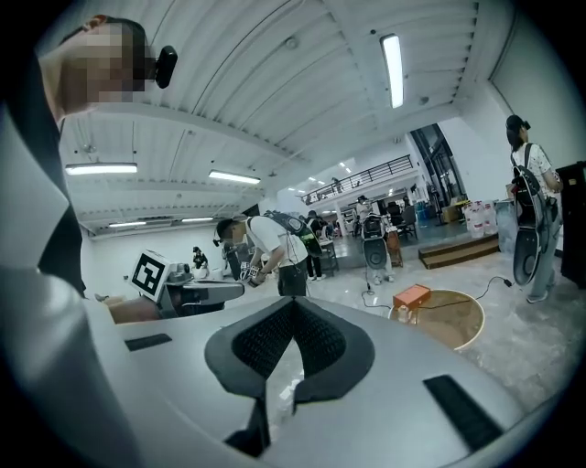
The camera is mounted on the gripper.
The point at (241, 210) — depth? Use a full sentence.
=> Looking through the camera, the point at (241, 210) is about 5.19 m away.
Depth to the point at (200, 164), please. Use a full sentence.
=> The distance between the lens and the point at (200, 164) is 2.31 m.
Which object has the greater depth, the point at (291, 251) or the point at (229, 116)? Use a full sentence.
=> In this photo, of the point at (291, 251) and the point at (229, 116), the more distant one is the point at (229, 116).
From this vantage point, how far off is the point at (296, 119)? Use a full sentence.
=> In camera coordinates, the point at (296, 119) has a depth of 1.89 m.
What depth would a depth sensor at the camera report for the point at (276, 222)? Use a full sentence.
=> The depth of the point at (276, 222) is 1.32 m.
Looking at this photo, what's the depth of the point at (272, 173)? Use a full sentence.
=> The distance between the lens and the point at (272, 173) is 3.00 m.
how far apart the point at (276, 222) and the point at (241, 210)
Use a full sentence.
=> The point at (276, 222) and the point at (241, 210) sit about 4.35 m from each other.
